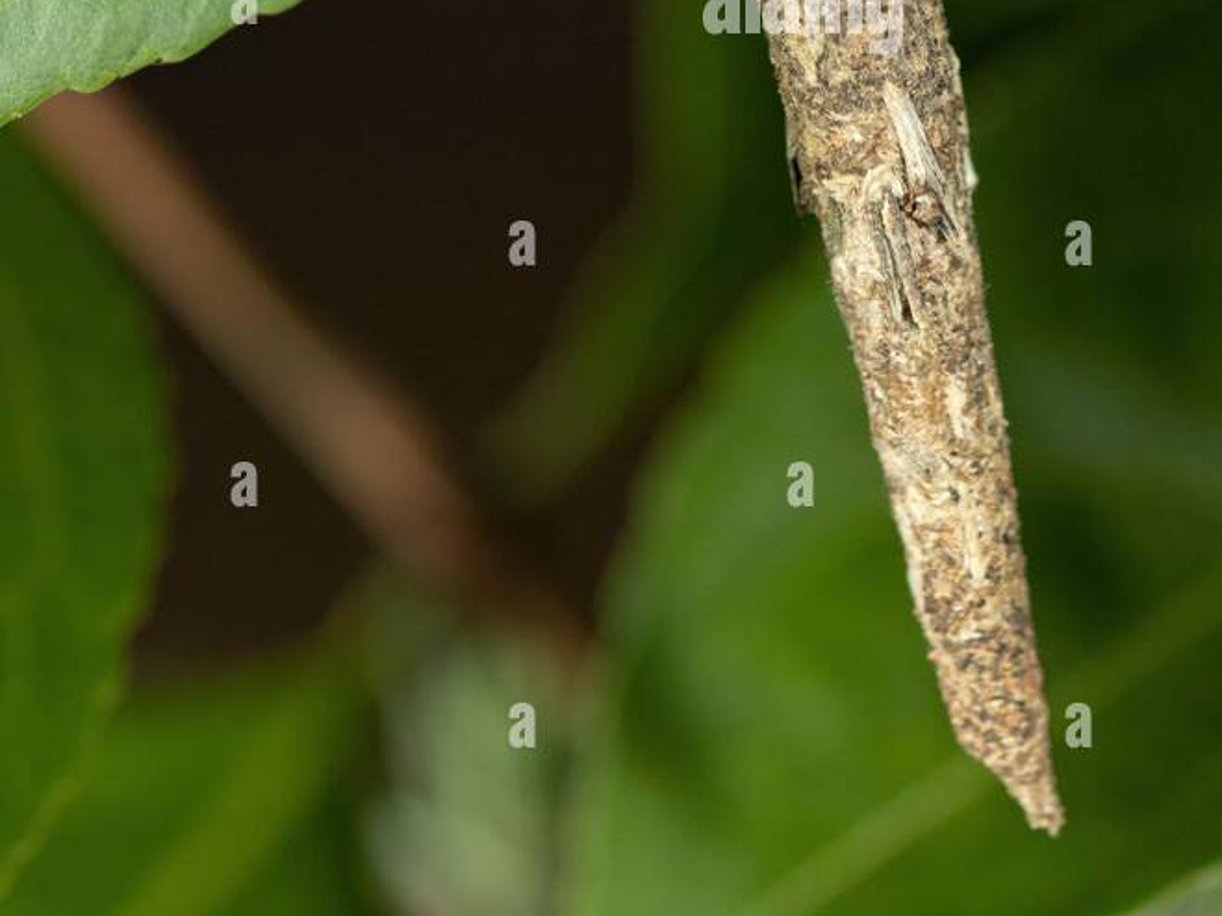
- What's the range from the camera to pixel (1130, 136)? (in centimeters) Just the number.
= 8.8
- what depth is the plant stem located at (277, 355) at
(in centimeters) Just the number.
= 10.3
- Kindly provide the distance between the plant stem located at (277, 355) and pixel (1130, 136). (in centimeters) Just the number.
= 2.9
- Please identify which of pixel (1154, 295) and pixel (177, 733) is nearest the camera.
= pixel (1154, 295)
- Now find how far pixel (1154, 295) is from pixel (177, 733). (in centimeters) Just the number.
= 3.8
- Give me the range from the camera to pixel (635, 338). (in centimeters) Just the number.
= 10.5
